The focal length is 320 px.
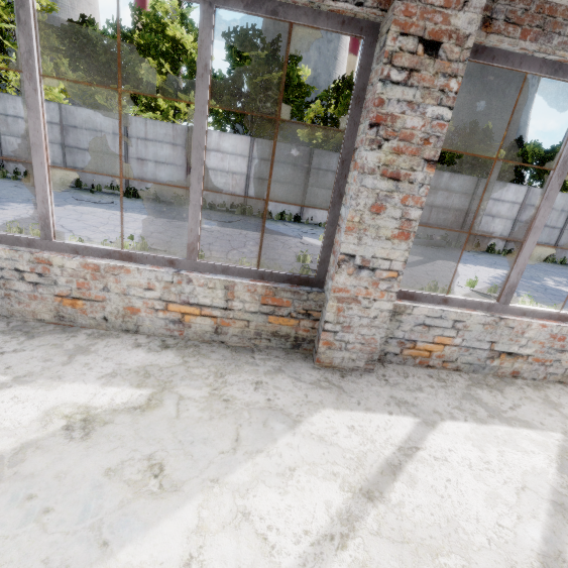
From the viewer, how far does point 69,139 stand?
15.7 metres

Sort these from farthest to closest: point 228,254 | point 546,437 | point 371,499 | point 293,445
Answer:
point 228,254
point 546,437
point 293,445
point 371,499

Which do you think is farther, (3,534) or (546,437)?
(546,437)

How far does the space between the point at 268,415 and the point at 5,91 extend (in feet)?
80.8

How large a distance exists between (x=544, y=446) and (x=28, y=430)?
379 centimetres

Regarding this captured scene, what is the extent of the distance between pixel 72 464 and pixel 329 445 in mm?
1606

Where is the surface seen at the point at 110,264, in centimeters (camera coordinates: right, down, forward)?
(-157, -17, 295)

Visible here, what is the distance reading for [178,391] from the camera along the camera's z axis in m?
2.57

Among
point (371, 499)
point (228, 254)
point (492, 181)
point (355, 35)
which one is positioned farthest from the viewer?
point (492, 181)

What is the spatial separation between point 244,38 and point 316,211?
1002 centimetres

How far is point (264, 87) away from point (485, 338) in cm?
1861

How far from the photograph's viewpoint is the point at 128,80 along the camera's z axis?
1780 centimetres

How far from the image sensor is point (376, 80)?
233cm

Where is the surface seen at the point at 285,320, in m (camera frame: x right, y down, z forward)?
(0.01, 0.36, 3.20)

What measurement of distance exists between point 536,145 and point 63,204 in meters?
25.2

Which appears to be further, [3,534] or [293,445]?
[293,445]

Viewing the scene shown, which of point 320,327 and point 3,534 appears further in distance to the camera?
point 320,327

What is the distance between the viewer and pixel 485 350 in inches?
133

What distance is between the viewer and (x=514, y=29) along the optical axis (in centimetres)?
235

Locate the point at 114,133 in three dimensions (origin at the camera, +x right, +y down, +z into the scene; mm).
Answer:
(-8199, -7288, 15672)

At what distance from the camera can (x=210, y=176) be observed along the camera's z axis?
16.6m

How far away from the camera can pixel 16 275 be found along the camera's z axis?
2.96m

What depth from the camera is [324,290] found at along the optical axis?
10.4ft
